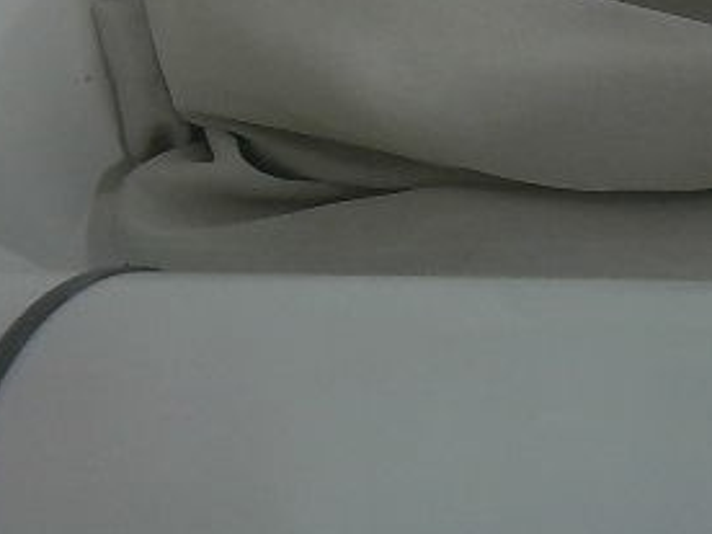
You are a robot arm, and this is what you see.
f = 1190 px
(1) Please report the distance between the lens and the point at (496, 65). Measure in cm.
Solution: 60.8 cm.
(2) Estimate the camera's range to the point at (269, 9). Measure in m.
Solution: 0.618 m.
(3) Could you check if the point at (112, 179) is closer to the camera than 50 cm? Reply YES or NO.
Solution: NO.
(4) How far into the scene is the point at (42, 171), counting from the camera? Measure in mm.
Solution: 649 mm.
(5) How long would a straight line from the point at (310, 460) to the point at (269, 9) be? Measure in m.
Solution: 0.392 m.
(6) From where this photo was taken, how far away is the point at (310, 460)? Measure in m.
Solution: 0.268 m.
